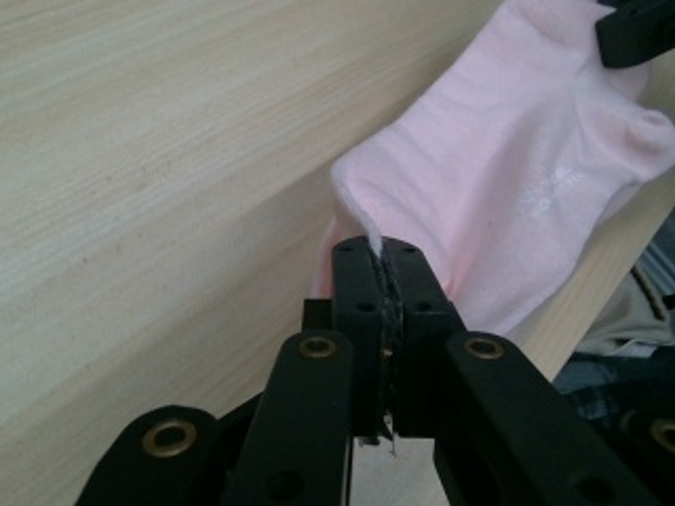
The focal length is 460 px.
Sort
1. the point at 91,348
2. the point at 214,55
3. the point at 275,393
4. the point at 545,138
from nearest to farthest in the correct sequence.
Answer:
the point at 275,393 < the point at 91,348 < the point at 545,138 < the point at 214,55

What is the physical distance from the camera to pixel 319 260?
0.154 m

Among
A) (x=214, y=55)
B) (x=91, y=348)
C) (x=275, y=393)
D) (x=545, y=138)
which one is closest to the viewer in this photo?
(x=275, y=393)

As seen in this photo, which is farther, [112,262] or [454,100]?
[454,100]

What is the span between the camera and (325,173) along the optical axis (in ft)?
0.580

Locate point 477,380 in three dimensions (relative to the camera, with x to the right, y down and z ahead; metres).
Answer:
(0.020, 0.018, 0.065)

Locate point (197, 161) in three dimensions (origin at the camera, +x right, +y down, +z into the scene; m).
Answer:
(-0.050, -0.032, 0.161)

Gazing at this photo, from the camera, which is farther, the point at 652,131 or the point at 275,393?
the point at 652,131

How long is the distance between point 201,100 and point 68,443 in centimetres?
12.1

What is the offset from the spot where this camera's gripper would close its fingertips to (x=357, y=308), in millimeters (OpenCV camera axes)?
(-5, 3, -31)

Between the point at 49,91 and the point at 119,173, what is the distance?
0.126 feet

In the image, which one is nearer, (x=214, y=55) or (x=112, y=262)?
(x=112, y=262)

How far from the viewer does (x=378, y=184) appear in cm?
13.6

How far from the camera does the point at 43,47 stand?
6.25 inches

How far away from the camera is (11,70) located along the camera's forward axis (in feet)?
0.499

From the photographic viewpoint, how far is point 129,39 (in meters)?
0.171

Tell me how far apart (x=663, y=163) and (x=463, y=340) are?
15.0cm

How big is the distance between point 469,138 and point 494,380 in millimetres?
117

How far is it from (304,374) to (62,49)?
0.160 meters

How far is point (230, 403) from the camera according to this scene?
0.136 metres

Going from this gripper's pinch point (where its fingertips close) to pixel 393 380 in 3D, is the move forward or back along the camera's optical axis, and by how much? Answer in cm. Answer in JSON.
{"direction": "back", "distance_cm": 3.0}

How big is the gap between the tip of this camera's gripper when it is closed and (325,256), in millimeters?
39

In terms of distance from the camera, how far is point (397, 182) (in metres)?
0.142

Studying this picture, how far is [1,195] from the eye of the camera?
0.137 meters

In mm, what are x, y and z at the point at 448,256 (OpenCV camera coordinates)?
(34, 1, 141)

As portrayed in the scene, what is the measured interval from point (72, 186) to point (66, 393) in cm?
6.4

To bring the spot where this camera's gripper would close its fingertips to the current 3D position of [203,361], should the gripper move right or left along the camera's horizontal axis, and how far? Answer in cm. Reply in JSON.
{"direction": "left", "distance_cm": 4.9}
